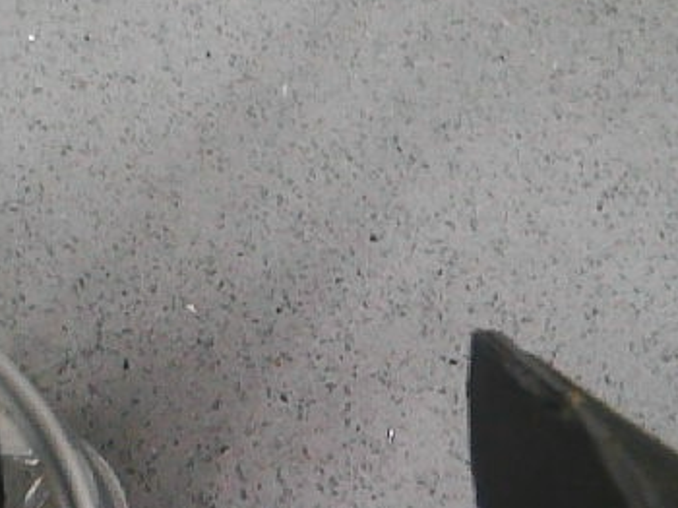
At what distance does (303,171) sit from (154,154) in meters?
0.055

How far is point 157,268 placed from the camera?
321 millimetres

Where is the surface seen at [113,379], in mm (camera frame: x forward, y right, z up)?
(304, -73, -41)

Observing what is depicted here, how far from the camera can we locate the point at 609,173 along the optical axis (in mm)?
376

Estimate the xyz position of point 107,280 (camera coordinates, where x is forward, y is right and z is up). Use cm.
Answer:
(31.5, -7.8, -0.9)

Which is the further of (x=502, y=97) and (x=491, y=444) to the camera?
(x=502, y=97)

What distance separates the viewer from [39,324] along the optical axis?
0.304 meters

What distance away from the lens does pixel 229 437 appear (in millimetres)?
307

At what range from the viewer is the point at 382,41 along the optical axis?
37.4 cm

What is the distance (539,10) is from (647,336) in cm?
13.7

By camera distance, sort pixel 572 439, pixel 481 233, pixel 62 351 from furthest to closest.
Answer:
pixel 481 233
pixel 62 351
pixel 572 439

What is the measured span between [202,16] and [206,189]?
73 millimetres

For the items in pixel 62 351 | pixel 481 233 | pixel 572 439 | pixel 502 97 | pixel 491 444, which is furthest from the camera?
pixel 502 97

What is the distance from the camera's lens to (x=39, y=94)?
1.090 feet

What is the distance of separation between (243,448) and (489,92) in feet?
0.554

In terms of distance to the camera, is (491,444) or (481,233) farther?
(481,233)

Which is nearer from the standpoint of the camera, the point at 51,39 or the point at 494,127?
the point at 51,39

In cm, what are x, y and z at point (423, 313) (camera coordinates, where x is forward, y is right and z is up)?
(33.8, 2.9, -2.0)

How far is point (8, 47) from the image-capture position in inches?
13.21

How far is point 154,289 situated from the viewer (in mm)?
318

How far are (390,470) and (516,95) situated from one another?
15.5cm

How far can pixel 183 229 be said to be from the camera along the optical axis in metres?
0.328

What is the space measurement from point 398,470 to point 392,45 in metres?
0.162
